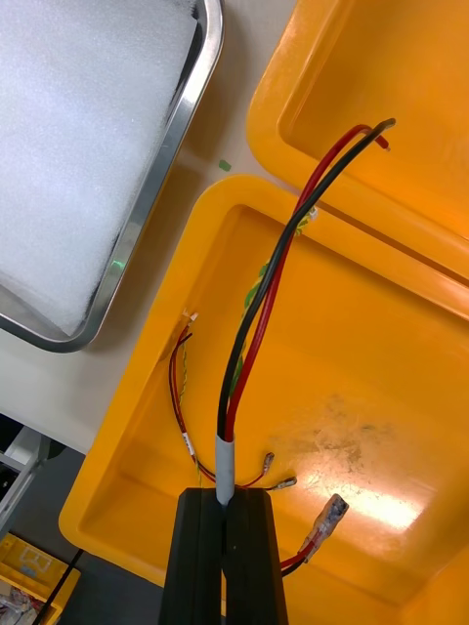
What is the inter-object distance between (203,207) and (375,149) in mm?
119

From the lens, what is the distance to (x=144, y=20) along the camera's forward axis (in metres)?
0.220

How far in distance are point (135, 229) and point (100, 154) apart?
5.8 centimetres

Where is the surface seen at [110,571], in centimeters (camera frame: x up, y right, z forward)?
(-108.6, -48.2, 159.3)

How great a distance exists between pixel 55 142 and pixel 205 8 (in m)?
0.124

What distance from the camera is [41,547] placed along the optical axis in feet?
5.308

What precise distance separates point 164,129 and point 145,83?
0.040m

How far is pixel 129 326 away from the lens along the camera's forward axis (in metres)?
0.301

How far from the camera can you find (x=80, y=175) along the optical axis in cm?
25.6

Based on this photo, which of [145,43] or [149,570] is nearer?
[145,43]

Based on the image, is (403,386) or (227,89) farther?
(403,386)

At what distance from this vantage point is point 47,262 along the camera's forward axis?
280 millimetres

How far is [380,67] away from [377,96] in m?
0.014

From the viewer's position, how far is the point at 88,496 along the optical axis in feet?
0.908

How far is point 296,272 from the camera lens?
0.873 feet

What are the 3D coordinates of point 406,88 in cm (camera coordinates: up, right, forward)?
(13.0, 10.5, 22.1)

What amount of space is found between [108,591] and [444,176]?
2001mm

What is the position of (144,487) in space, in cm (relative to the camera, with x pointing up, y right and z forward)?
(-15.9, -7.4, 34.7)

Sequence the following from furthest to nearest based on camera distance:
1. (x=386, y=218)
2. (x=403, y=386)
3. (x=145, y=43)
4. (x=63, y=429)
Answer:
1. (x=63, y=429)
2. (x=403, y=386)
3. (x=145, y=43)
4. (x=386, y=218)

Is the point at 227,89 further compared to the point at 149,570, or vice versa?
the point at 149,570

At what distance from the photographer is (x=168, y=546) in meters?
0.314

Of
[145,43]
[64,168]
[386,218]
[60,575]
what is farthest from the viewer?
[60,575]

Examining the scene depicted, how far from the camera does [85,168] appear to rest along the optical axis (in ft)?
0.831
